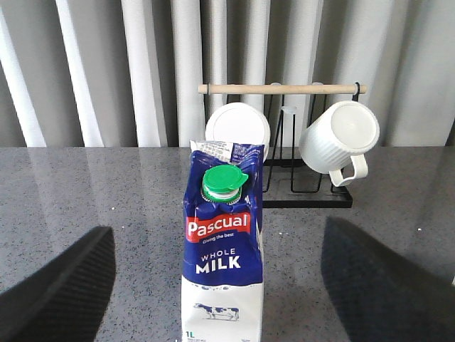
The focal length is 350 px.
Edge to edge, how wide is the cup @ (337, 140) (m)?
0.111 m
